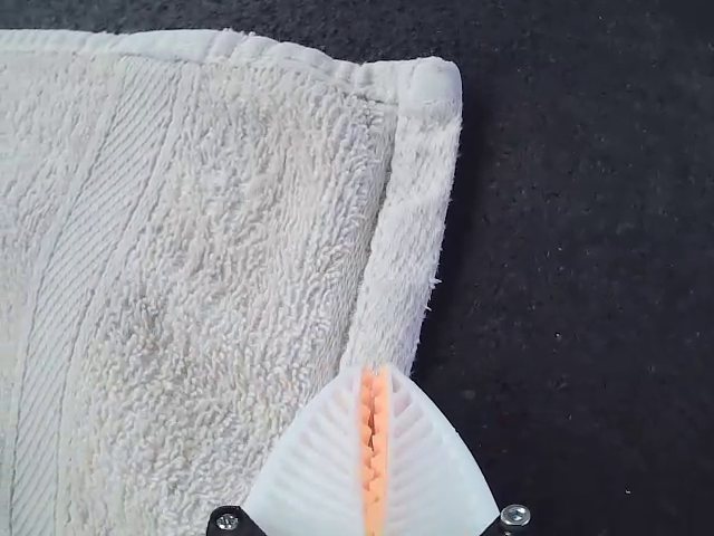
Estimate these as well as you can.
As far as I can tell, the point at column 146, row 489 is 11.7cm from the camera.
The depth of the point at column 95, row 156 is 13.8cm.
The point at column 78, row 331 is at a depth of 12.7cm.
In this image, the depth of the point at column 570, row 284 is roughly 11.6cm.
